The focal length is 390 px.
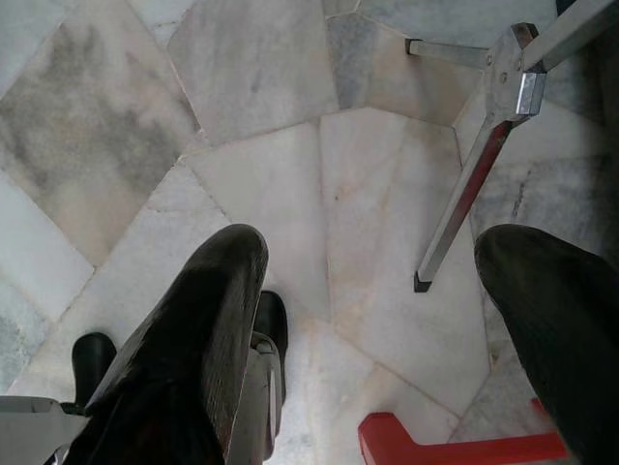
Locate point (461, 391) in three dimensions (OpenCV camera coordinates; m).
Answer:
(0.249, 0.267, 0.630)

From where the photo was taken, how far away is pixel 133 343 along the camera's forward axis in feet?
0.197

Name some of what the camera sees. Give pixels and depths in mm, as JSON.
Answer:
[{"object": "rack leg", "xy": [463, 194], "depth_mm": 440}]

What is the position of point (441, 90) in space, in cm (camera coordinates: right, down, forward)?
(22.6, -23.3, 66.0)

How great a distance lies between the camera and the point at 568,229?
25.82 inches

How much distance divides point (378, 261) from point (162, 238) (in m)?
0.357

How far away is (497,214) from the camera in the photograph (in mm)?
652

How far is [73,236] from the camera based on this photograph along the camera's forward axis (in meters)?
0.638

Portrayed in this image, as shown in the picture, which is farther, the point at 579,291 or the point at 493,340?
the point at 493,340

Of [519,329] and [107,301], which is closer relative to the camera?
[519,329]

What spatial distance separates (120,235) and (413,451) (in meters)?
0.548

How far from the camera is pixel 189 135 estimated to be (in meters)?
0.651

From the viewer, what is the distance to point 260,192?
0.647 meters

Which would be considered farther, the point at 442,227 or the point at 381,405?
the point at 381,405

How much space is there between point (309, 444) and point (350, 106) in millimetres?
558

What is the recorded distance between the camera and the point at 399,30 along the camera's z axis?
2.179ft

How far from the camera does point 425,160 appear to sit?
0.653 meters

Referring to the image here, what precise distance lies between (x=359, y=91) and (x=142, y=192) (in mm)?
400
